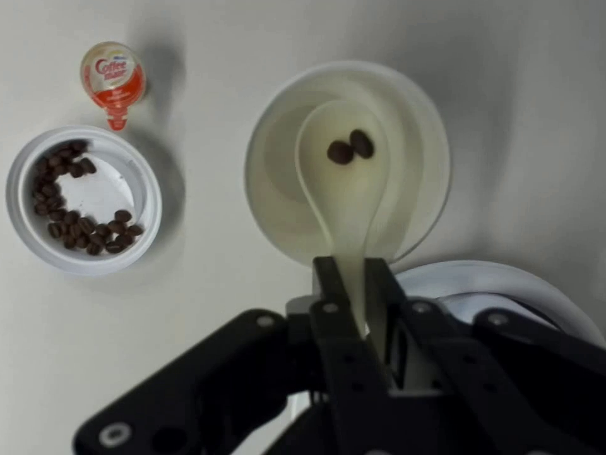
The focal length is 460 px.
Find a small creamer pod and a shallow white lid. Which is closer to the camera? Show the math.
Small creamer pod: pixel (113, 72), depth ≈ 25.6 cm
Shallow white lid: pixel (104, 187), depth ≈ 29.8 cm
Compare the depths: 25.6 < 29.8
Closer: small creamer pod
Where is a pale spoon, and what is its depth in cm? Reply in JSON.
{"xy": [345, 196], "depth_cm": 18.3}
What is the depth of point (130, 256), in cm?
30.6
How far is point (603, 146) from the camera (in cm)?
29.0
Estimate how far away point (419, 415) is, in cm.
8.8
